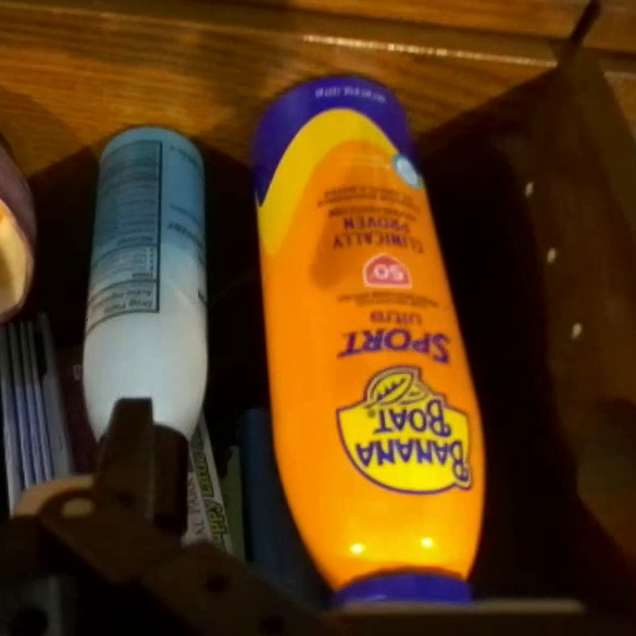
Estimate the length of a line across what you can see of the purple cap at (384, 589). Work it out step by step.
Physical span: about 3.0 cm
Endpoints: (339, 591), (469, 587)
Apparent span = sqrt((469 - 339)^2 + (591 - 587)^2) = 130 px
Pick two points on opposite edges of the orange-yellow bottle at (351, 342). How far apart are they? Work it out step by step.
Physical span: about 5.4 cm
Endpoints: (267, 350), (459, 334)
Apparent span = sqrt((459 - 267)^2 + (350 - 334)^2) = 193 px
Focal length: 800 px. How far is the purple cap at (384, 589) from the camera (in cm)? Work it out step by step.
Depth = focal length * physical span / apparent span = 800 * 3.0 / 130 = 18.5 cm
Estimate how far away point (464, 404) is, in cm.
20.7
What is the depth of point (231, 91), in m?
0.281
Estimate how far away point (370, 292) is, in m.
0.221
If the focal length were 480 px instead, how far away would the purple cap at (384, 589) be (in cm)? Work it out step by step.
Depth = focal length * physical span / apparent span = 480 * 3.0 / 130 = 11.1 cm
